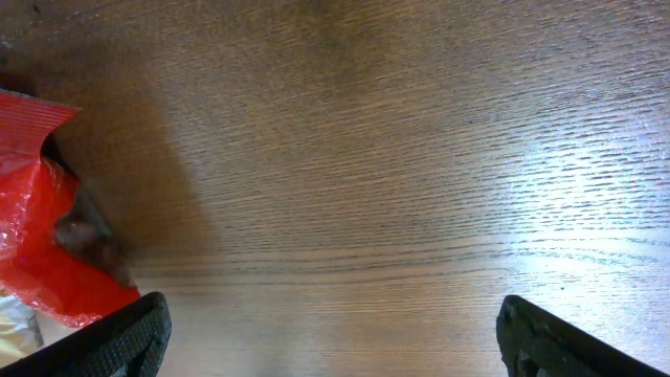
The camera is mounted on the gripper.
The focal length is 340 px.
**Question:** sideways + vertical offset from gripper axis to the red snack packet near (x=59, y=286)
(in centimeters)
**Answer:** left by 15.1 / down by 5.6

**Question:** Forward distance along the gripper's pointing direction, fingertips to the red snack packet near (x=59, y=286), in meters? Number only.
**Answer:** 0.073

